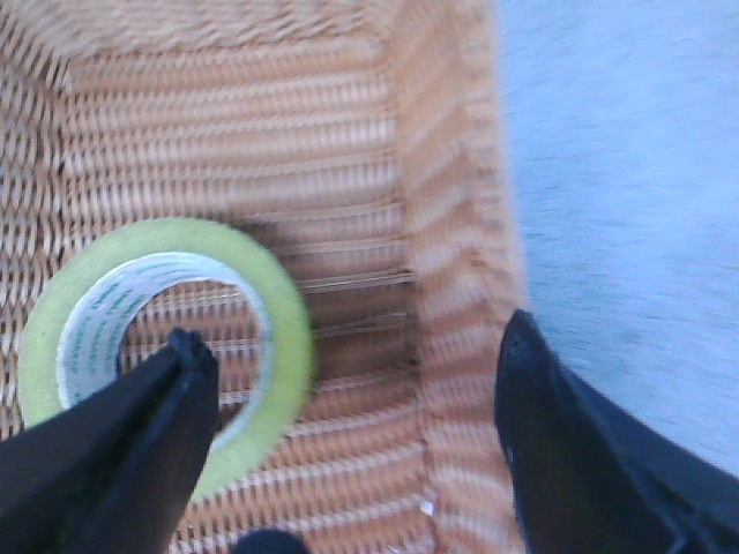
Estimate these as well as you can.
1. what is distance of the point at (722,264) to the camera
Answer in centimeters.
30 centimeters
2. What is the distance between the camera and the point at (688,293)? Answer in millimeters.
300 millimeters
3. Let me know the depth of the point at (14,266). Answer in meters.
0.26 meters
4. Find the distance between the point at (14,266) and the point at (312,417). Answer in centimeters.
15 centimeters
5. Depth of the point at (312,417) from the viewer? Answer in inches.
11 inches
